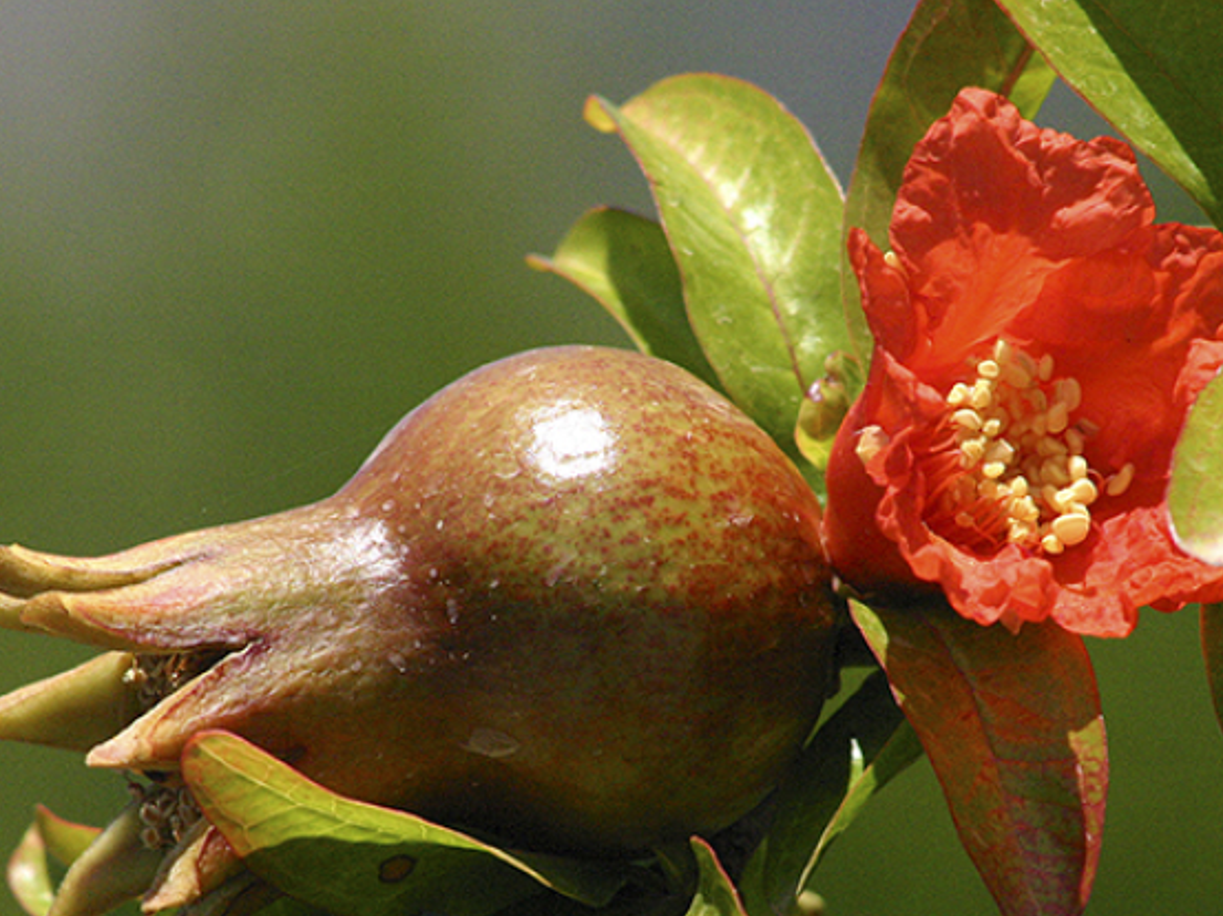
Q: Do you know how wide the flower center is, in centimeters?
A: approx. 1.1 cm
